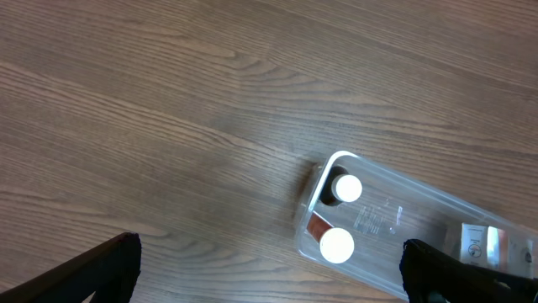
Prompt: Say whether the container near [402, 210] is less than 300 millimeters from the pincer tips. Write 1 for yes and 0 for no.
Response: 0

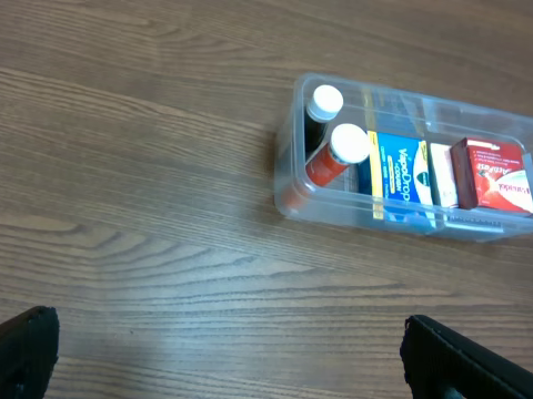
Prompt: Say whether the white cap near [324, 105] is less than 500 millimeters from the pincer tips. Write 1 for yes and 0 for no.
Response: 1

